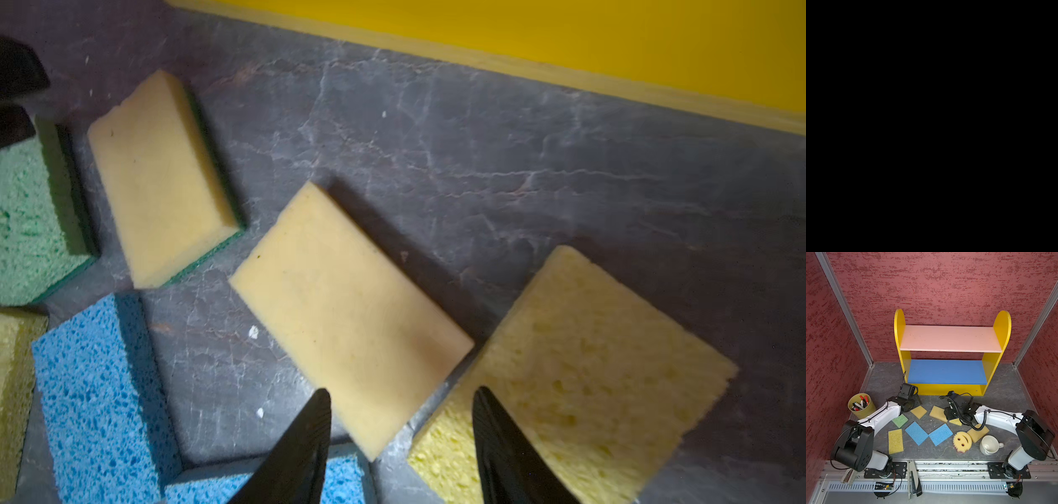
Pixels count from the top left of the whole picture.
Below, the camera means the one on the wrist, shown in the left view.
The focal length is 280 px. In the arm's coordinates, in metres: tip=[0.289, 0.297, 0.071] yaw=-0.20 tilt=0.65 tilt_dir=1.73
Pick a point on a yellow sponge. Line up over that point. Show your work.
Yellow sponge: pixel (576, 349)
Where the gripper would land: (414, 373)
Gap right in the image ≈ 0.070 m
Gap up in the image ≈ 0.011 m
Image right, in the arm's axes = (cos(yaw), sin(yaw)) = (cos(-0.20), sin(-0.20)) = (0.980, -0.199)
Image up, in the arm's axes = (-sin(yaw), cos(yaw)) = (0.199, 0.980)
Move = gap right * image right + gap up * image up = 0.070 * (0.980, -0.199) + 0.011 * (0.199, 0.980) = (0.071, -0.003) m
Goal = tip + move = (0.289, 0.297) + (0.071, -0.003) = (0.360, 0.294) m
Distance to move = sqrt(0.071^2 + (-0.003)^2) = 0.071 m
Lined up before the move (within 0.02 m)? 0.071 >= 0.02, so no
